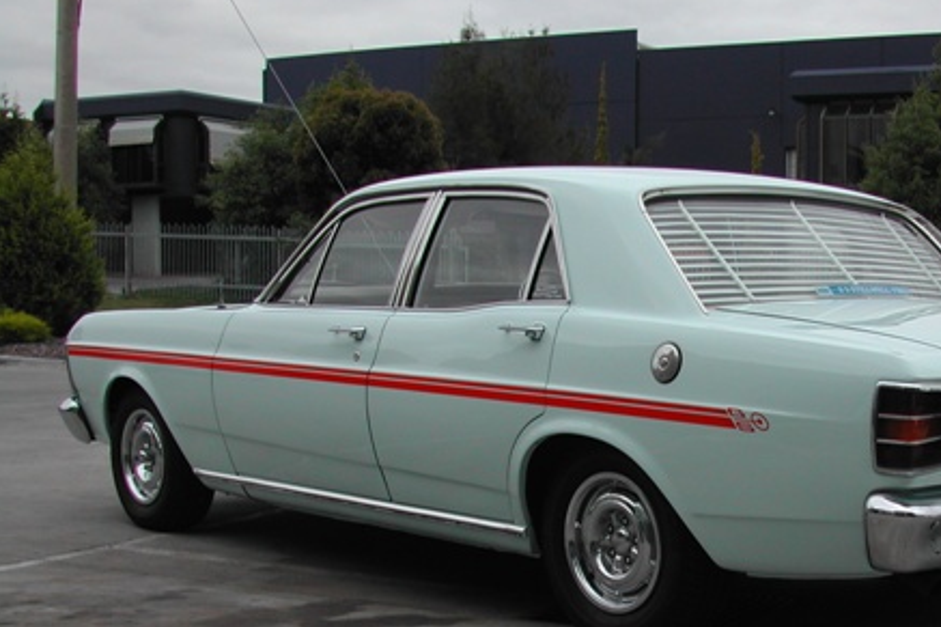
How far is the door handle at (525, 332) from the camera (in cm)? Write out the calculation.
Opposite edges: (499, 330), (545, 331)
Real span ≈ 12.8 cm
Span in pixels = √((545 − 499)² + (331 − 330)²) = 46 px
Focal length ≈ 1510 px
Distance = focal length × real span / span in pixels = 1510 × 12.8 / 46 = 420.2 cm
